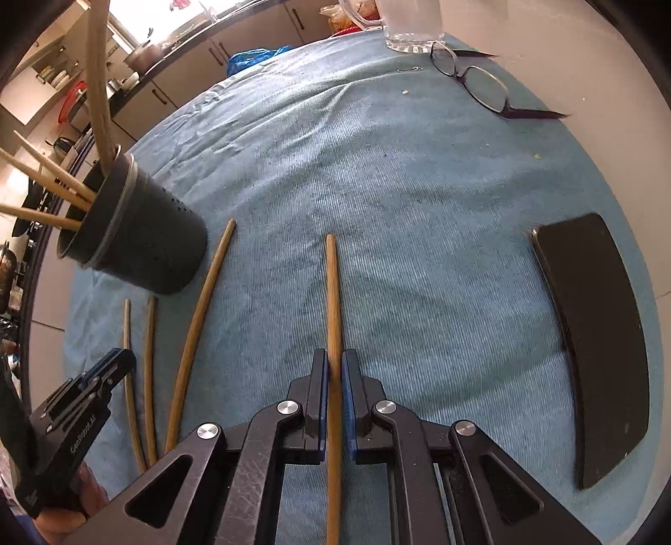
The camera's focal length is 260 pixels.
**How far is point (351,104) from me, looking through this camera? Report lengths in cm. No need to be exact. Answer in JSON.**
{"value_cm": 18}

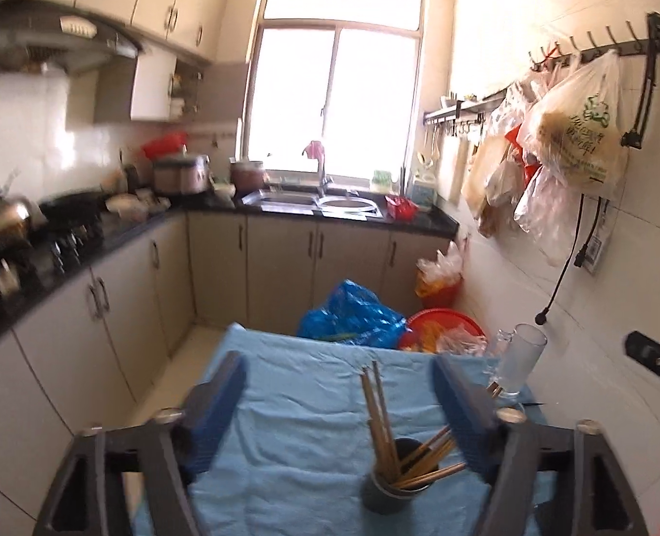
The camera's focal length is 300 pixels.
**How far is the blue plastic bag at pixel (352,314) from me, looking through this camera? Report lengths in cm. No need to be exact. Answer in JSON.**
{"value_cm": 98}

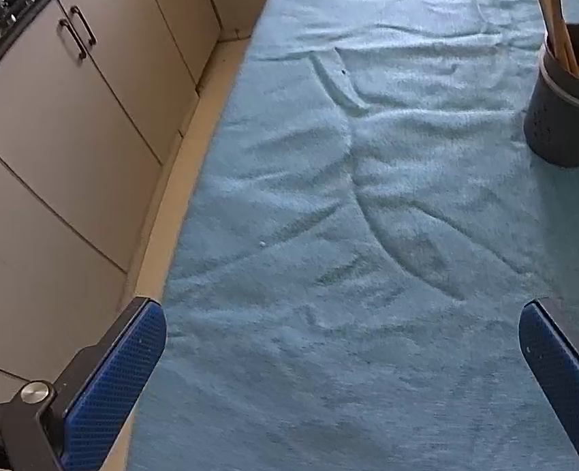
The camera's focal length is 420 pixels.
**How far is the desk at pixel (361,407) from me, looking through this camera? Report lengths in cm. No need to be exact. Answer in JSON.**
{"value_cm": 26}

